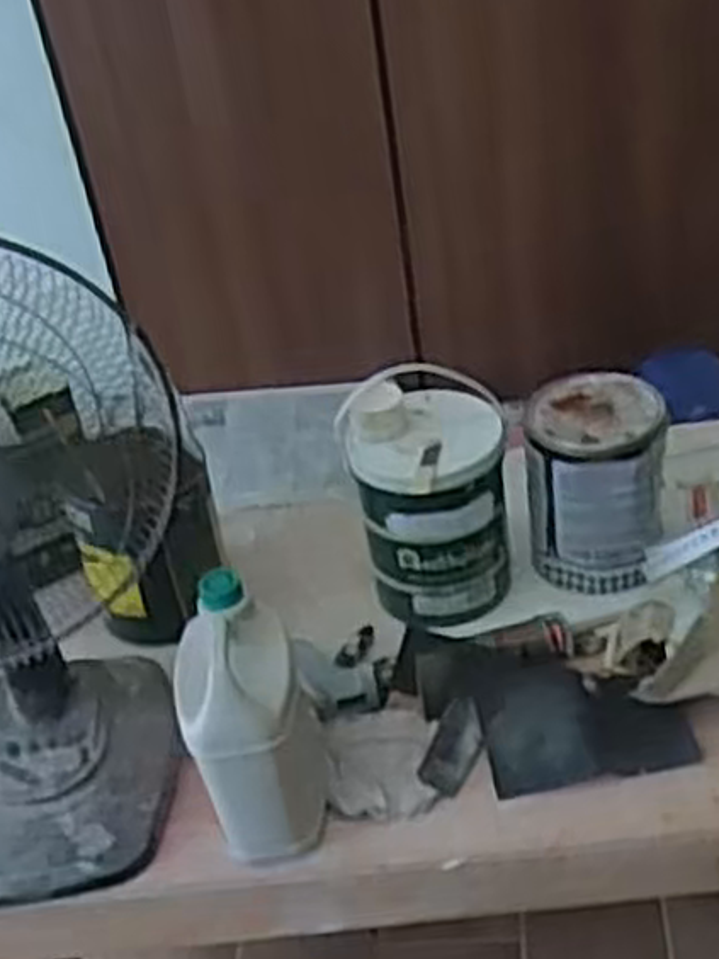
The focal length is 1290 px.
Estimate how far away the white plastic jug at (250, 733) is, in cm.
121.3
